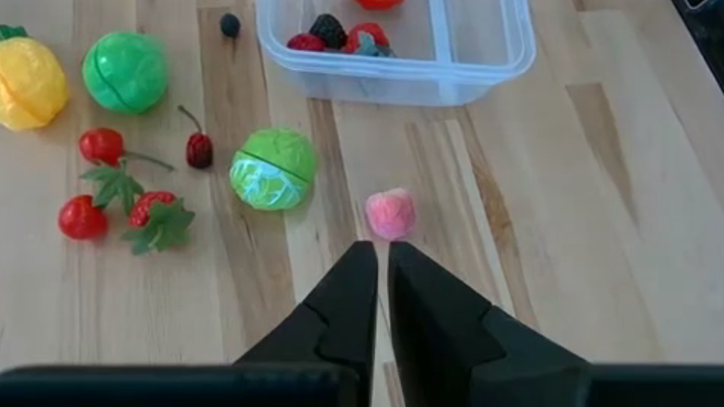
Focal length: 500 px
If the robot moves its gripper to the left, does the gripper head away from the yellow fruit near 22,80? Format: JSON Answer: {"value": false}
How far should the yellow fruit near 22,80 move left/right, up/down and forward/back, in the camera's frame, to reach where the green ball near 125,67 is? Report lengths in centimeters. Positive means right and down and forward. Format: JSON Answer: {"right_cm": 5.7, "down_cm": -1.0, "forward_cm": 1.2}
